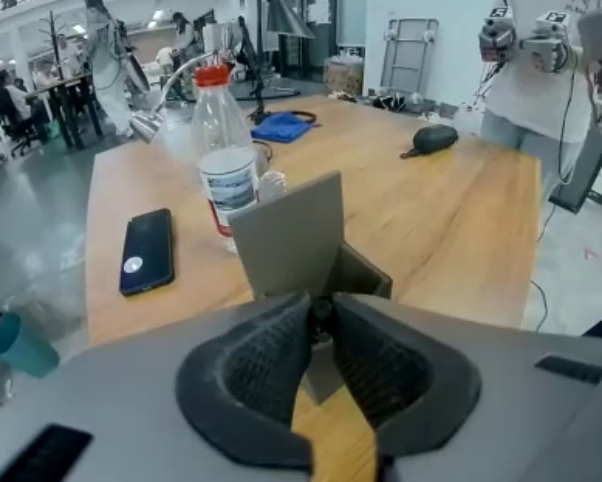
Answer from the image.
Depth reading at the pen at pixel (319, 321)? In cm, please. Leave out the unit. 11.3
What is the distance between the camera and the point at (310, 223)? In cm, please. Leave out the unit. 16.2
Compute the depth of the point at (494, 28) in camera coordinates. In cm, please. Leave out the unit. 34.2
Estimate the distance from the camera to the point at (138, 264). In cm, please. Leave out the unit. 30.3
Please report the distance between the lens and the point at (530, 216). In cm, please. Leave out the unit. 32.8
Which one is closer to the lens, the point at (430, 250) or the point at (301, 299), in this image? point at (301, 299)
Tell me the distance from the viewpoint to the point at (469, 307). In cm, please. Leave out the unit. 24.1
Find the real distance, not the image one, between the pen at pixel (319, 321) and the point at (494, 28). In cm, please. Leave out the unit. 82.6
